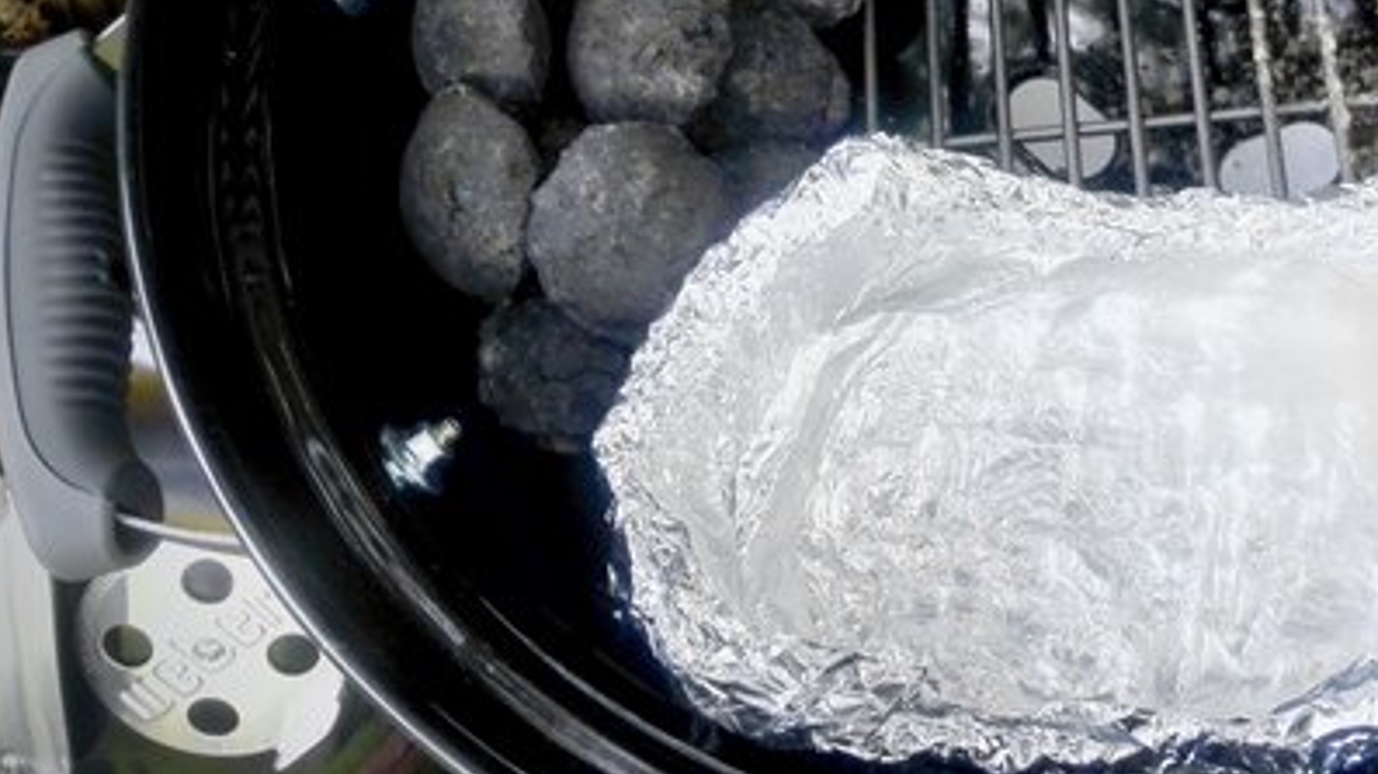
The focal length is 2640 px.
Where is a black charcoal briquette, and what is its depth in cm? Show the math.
Location: (623, 223)
Edges: (574, 317), (675, 130)
Size in the image = sqrt((675 - 574)^2 + (317 - 130)^2) = 213 px
Physical size: about 6.1 cm
Depth = focal length * physical size / size in the image = 2640 * 6.1 / 213 = 75.6 cm
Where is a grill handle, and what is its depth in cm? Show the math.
Location: (64, 317)
Edges: (43, 46), (78, 574)
Size in the image = sqrt((78 - 43)^2 + (574 - 46)^2) = 529 px
Physical size: about 14.8 cm
Depth = focal length * physical size / size in the image = 2640 * 14.8 / 529 = 73.9 cm
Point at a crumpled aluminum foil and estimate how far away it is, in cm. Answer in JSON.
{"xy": [1147, 473], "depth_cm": 75.0}
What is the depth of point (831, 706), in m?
0.713
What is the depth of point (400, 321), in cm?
77.7
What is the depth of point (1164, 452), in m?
0.751
